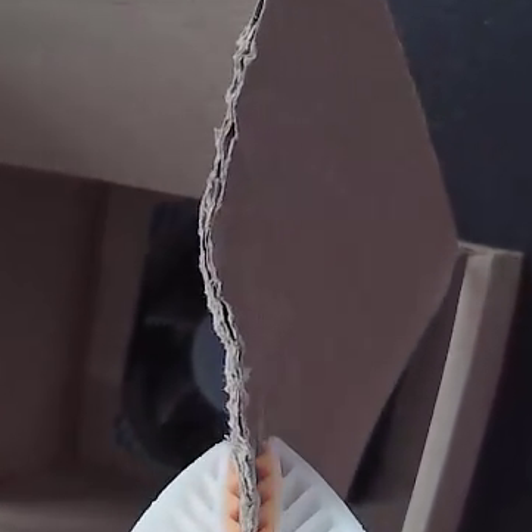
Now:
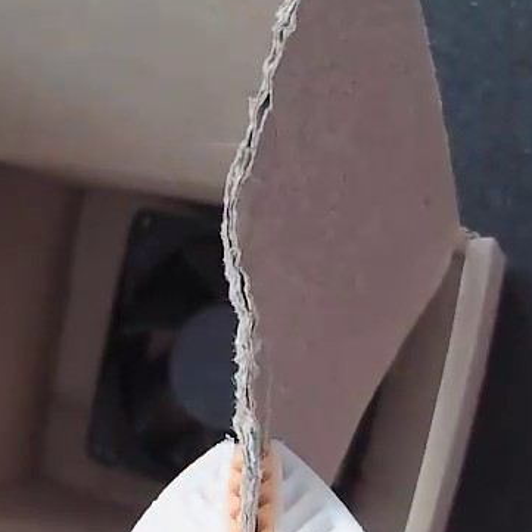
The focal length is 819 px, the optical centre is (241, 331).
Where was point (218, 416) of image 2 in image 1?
hidden
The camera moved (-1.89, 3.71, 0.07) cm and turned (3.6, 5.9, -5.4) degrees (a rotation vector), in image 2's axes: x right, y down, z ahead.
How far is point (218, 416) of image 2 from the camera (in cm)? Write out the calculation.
In image 1: hidden, so can't triangulate
Depth by eye ≈ 29.2 cm
